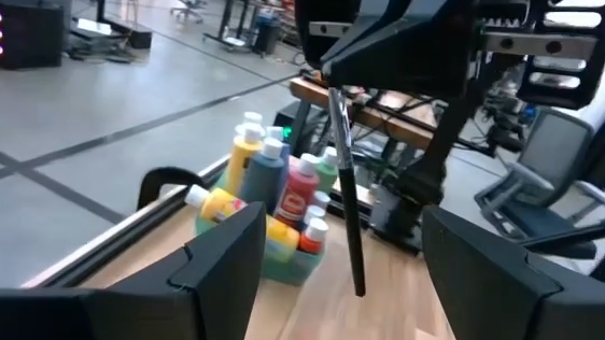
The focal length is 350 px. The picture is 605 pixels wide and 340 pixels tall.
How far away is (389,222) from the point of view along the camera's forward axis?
703 mm

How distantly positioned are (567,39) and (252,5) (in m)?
5.941

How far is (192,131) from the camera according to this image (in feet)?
9.439

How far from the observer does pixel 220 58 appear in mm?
5162

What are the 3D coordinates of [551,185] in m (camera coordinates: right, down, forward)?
(1.421, 0.089, 1.927)

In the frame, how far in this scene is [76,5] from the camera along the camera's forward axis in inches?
155.66

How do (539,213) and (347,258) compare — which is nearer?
(347,258)

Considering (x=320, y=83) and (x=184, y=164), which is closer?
(x=320, y=83)

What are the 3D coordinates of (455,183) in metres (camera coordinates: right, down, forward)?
(1.496, 0.130, 3.347)

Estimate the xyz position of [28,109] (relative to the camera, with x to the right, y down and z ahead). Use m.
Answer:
(-1.839, -0.410, 2.373)

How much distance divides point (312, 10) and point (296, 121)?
1.650 metres

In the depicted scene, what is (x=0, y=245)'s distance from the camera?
1.411 meters

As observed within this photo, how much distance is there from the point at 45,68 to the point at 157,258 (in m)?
3.399

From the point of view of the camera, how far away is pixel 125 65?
373.9cm

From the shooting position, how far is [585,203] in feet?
8.172

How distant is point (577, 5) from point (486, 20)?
0.039 meters

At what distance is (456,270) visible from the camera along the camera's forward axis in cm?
8.3

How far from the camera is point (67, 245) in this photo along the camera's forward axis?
150.9 cm

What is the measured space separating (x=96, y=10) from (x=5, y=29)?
165.1cm

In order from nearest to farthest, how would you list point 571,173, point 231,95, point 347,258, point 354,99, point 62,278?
point 62,278 → point 347,258 → point 354,99 → point 571,173 → point 231,95

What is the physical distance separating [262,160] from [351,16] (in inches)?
12.37

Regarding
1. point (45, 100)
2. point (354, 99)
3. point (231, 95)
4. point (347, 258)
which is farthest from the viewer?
point (231, 95)

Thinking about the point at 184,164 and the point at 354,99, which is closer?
the point at 354,99
